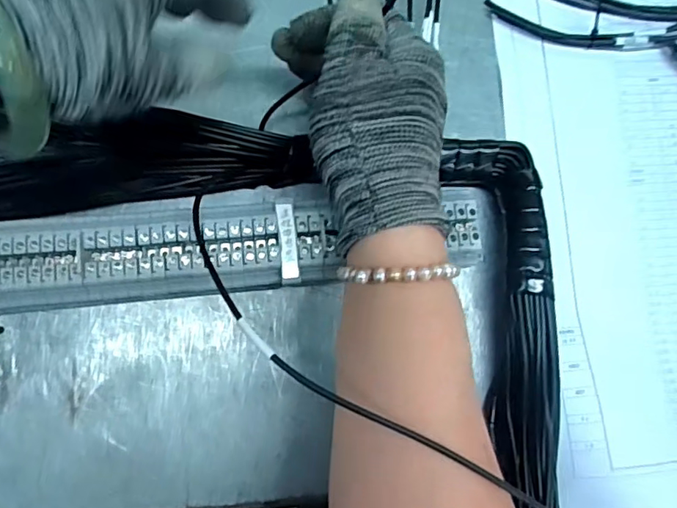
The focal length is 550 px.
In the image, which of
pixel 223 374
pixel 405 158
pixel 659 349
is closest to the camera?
pixel 405 158

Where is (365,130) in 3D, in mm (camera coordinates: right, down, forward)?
(11, -50, 222)

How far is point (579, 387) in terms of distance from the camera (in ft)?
1.084

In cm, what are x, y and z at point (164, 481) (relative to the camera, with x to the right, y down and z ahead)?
(-9.5, 12.5, 29.7)

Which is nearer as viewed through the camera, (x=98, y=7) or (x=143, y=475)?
(x=98, y=7)

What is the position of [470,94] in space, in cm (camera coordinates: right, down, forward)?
(8.5, -10.3, 35.8)

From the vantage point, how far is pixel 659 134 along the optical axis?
37.3 cm

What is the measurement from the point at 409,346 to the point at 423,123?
9.3 centimetres

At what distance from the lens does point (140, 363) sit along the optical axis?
11.95 inches

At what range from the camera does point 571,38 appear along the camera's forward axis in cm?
36.7

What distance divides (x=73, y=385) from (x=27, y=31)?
7.81 inches

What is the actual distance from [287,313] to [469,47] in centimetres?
20.8

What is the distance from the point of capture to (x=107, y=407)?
29.8cm

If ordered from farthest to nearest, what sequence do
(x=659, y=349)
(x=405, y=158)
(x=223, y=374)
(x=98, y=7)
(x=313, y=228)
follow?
(x=659, y=349), (x=223, y=374), (x=313, y=228), (x=405, y=158), (x=98, y=7)

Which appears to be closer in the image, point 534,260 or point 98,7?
point 98,7

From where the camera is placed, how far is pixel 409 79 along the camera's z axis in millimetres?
228

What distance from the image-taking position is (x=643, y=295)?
1.164ft

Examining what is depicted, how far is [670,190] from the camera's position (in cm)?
36.4

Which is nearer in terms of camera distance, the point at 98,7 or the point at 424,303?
the point at 98,7

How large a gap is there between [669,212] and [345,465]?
0.881ft

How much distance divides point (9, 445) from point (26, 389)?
0.098ft

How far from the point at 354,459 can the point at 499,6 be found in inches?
11.86

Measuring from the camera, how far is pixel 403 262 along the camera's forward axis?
8.73 inches
